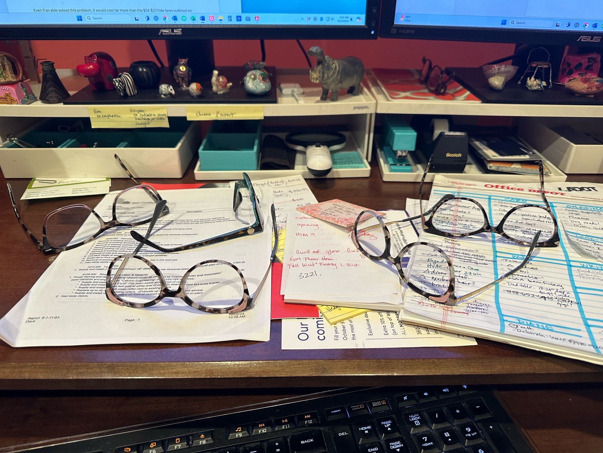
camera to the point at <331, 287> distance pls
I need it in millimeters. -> 463 millimeters
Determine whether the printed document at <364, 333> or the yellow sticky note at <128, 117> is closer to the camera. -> The printed document
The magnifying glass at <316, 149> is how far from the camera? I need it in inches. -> 25.3 inches
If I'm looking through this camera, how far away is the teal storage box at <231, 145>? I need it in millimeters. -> 694 millimeters
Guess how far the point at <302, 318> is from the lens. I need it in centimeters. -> 44.7 centimeters
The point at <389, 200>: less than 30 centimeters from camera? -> Nope
